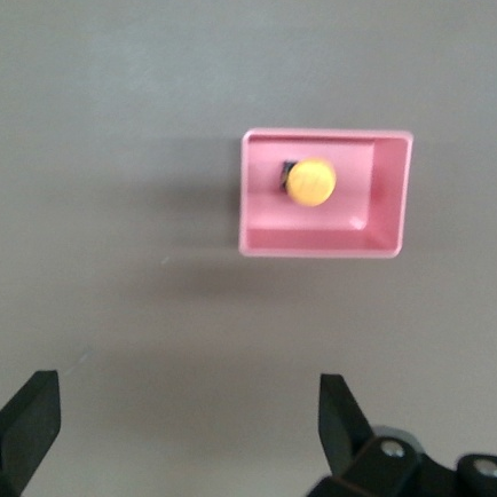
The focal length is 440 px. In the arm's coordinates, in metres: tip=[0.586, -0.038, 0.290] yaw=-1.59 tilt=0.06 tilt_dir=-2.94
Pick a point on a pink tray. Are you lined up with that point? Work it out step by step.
Pink tray: pixel (359, 222)
Going straight down, the gripper lands at: (205, 230)
Gap right in the image ≈ 0.160 m
Gap up in the image ≈ 0.006 m
Image right, in the arm's axes = (cos(yaw), sin(yaw)) = (cos(-1.59), sin(-1.59)) = (-0.019, -1.000)
Image up, in the arm's axes = (-sin(yaw), cos(yaw)) = (1.000, -0.019)
Move = gap right * image right + gap up * image up = 0.160 * (-0.019, -1.000) + 0.006 * (1.000, -0.019) = (0.003, -0.160) m
New position = tip + move = (0.586, -0.038) + (0.003, -0.160) = (0.589, -0.198) m
Distance to move = sqrt(0.003^2 + (-0.160)^2) = 0.160 m
Lined up (within 0.02 m)? 0.160 >= 0.02, so no
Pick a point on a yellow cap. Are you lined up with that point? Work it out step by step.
Yellow cap: pixel (309, 179)
Going straight down, the gripper lands at: (205, 230)
Gap right in the image ≈ 0.089 m
Gap up in the image ≈ 0.059 m
Image right, in the arm's axes = (cos(yaw), sin(yaw)) = (cos(-1.59), sin(-1.59)) = (-0.019, -1.000)
Image up, in the arm's axes = (-sin(yaw), cos(yaw)) = (1.000, -0.019)
Move = gap right * image right + gap up * image up = 0.089 * (-0.019, -1.000) + 0.059 * (1.000, -0.019) = (0.057, -0.090) m
New position = tip + move = (0.586, -0.038) + (0.057, -0.090) = (0.643, -0.128) m
Distance to move = sqrt(0.057^2 + (-0.090)^2) = 0.107 m
Lined up (within 0.02 m)? 0.107 >= 0.02, so no
